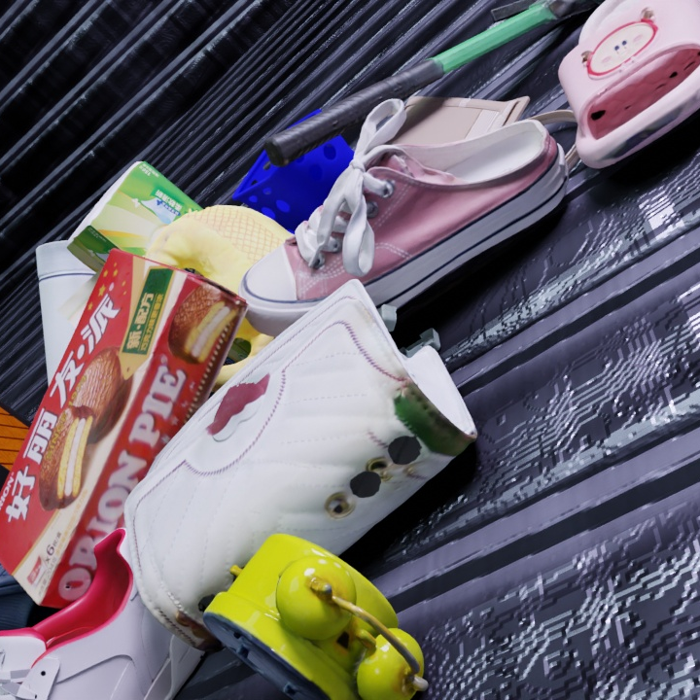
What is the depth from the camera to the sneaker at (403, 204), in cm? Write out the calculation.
Opposite edges: (247, 308), (568, 110)
True span parallel to the image plane ≈ 24.8 cm
Span in pixels = sqrt((568 - 247)^2 + (308 - 110)^2) = 377 px
Focal length ≈ 890 px
Distance = focal length * true span / span in pixels = 890 * 24.8 / 377 = 58.5 cm
